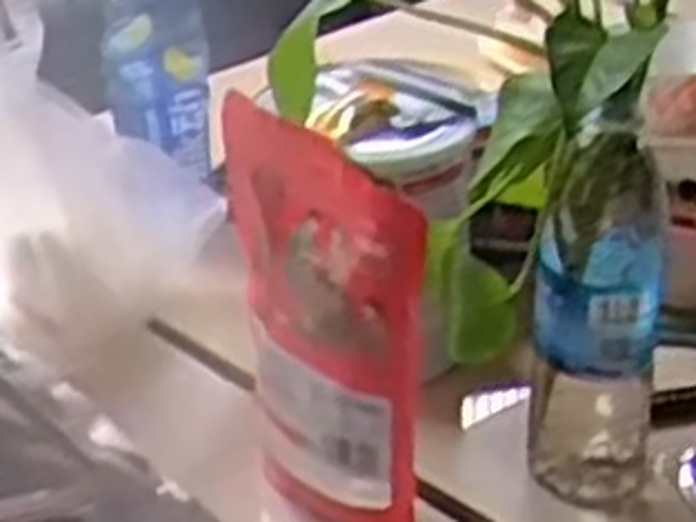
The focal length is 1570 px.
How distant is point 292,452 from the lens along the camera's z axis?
82.4cm

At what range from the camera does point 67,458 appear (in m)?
0.743

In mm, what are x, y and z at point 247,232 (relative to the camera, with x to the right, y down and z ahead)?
(-53, -15, 833)

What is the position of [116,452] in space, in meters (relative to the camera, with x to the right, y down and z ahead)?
(-0.111, 0.092, 0.758)

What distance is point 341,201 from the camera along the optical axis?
2.436ft

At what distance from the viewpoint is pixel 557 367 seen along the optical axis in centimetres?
81.4

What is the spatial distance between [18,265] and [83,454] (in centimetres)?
18.3

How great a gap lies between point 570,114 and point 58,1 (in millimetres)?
1247

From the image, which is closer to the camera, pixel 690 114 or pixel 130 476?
pixel 130 476

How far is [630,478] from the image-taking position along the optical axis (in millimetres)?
861

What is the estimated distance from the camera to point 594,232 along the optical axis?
773 mm

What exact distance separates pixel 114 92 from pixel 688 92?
17.59 inches

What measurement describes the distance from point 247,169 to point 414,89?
15.7 centimetres

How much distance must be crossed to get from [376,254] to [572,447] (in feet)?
0.595

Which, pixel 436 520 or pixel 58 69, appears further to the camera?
pixel 58 69

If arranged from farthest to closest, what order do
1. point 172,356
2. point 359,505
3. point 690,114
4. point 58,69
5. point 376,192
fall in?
point 58,69 → point 690,114 → point 172,356 → point 359,505 → point 376,192

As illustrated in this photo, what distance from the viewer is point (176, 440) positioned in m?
1.004

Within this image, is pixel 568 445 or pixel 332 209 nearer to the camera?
pixel 332 209

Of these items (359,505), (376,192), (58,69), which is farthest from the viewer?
(58,69)

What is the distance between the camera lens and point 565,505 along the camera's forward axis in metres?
0.845

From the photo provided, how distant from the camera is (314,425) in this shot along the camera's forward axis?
2.630ft

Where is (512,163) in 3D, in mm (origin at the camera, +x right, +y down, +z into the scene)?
(76, -45, 721)

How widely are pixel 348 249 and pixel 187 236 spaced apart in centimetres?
28.0
